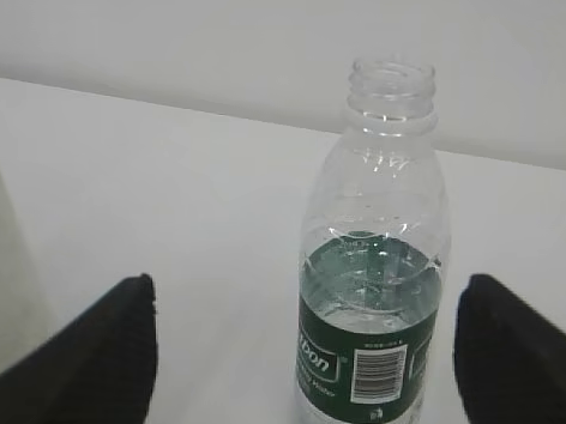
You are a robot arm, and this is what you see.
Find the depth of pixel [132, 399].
Approximately 10.3 cm
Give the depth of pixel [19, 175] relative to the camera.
Approximately 45.2 cm
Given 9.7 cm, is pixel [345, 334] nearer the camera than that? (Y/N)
N
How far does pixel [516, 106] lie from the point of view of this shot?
Approximately 46.5 cm
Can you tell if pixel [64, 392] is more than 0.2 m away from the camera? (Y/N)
N
